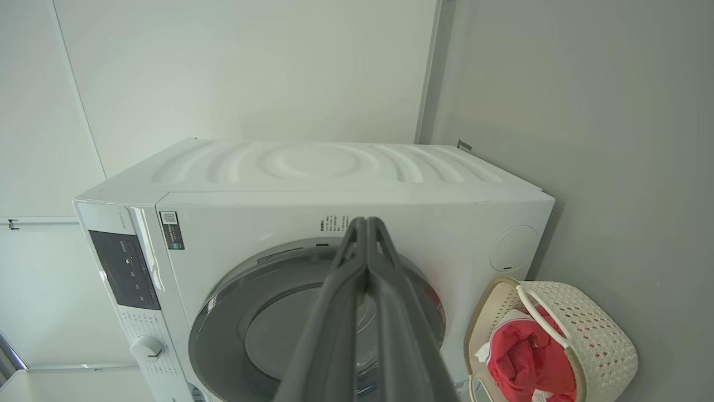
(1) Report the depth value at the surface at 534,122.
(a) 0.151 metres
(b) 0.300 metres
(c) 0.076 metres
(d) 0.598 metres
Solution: d
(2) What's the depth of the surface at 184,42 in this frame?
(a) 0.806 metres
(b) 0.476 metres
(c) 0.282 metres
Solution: a
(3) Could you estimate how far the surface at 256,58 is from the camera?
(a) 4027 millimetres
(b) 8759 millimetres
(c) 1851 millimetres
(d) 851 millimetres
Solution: d
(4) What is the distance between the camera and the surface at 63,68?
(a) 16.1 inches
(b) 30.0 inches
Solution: b
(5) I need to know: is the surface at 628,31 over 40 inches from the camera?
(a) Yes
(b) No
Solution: b
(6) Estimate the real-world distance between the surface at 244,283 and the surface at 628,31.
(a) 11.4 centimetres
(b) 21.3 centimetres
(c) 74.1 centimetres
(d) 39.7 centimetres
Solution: c
